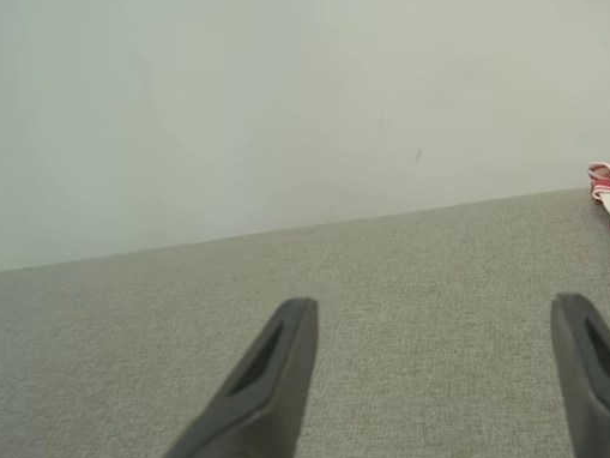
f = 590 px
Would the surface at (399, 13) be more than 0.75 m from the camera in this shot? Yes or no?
No.

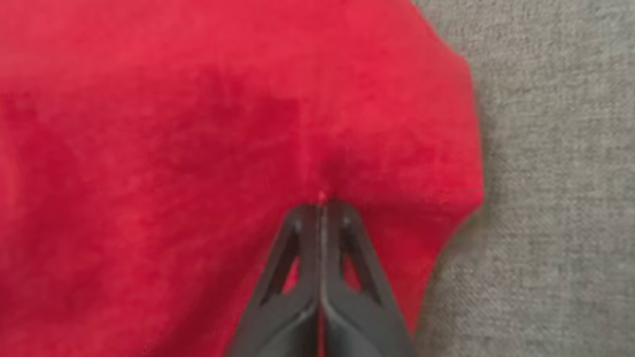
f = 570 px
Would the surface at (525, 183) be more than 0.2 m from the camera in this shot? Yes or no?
No.

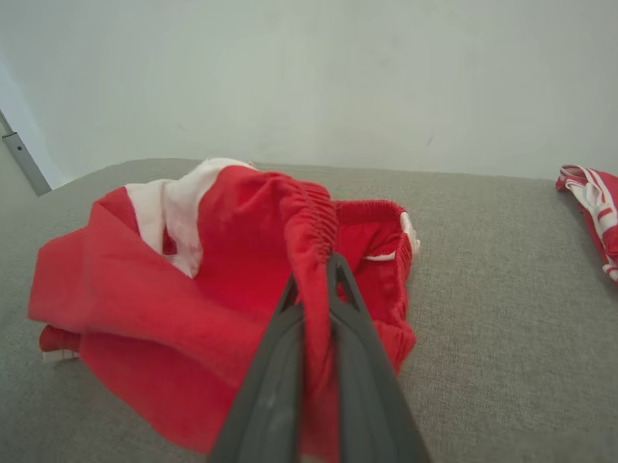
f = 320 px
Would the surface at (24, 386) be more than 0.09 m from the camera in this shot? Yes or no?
Yes.

